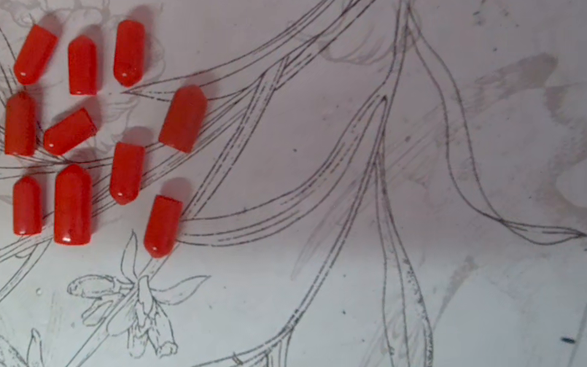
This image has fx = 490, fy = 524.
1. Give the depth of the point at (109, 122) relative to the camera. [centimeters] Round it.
15 cm
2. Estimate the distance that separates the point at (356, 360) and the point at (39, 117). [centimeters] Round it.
13 cm
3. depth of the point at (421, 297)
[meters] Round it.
0.18 m
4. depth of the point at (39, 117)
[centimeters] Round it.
15 cm
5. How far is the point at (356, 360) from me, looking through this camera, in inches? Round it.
7 in
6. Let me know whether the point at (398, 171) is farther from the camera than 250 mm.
Nope
